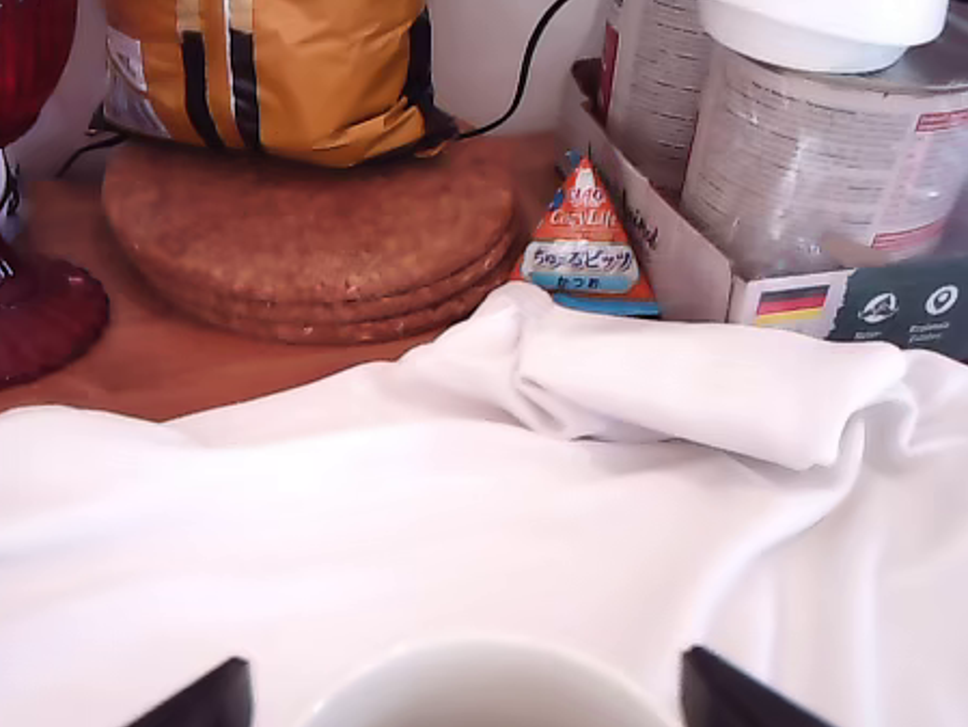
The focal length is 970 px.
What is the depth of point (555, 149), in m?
0.502
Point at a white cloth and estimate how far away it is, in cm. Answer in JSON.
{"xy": [844, 516], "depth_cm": 32.2}
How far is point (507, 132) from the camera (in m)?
0.526
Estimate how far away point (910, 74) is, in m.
0.321
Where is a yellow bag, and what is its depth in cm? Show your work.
Pixel: (266, 46)
Edge pixels: (108, 52), (430, 52)
Apparent span = 430 - 108 = 322 px
Actual span ~ 13.6 cm
Distance = focal length * actual span / apparent span = 970 * 13.6 / 322 = 41.0 cm
